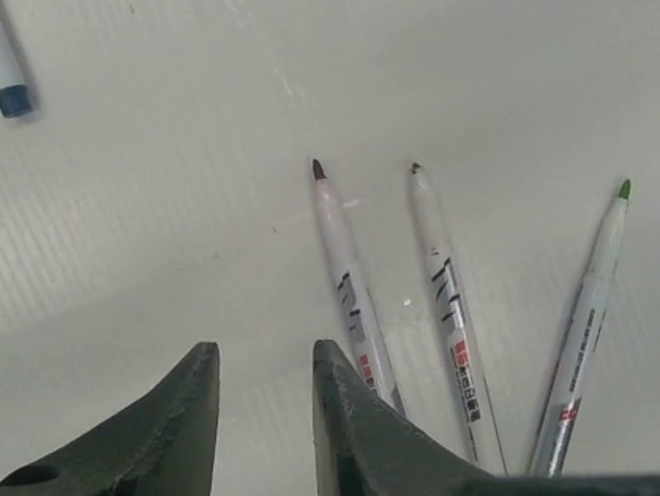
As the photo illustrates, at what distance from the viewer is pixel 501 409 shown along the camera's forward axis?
228mm

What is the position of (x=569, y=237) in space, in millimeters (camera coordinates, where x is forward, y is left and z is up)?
(224, -86, 4)

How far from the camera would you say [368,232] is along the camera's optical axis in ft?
0.70

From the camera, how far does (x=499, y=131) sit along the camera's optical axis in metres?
0.21

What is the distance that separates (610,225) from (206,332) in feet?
0.48

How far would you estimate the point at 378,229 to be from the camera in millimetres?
213

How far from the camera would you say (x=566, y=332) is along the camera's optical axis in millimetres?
229

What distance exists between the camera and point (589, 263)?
226 millimetres

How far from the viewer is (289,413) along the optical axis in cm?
21.5

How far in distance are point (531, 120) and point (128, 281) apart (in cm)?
14.8

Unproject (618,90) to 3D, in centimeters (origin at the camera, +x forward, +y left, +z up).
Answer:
(22.1, -10.1, 5.5)

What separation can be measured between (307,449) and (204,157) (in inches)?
4.26

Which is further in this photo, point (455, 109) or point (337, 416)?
point (455, 109)

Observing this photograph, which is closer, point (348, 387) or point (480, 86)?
point (348, 387)

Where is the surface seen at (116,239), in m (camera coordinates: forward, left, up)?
(0.199, 0.071, 0.003)

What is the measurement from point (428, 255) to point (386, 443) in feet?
0.43

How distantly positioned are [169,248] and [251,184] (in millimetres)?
35

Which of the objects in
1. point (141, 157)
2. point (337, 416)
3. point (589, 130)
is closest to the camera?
point (337, 416)

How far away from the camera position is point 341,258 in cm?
20.8

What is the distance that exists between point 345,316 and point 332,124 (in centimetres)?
6.5

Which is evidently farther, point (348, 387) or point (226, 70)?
point (226, 70)

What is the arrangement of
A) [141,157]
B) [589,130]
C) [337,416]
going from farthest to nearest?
1. [589,130]
2. [141,157]
3. [337,416]

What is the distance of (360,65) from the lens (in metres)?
0.20
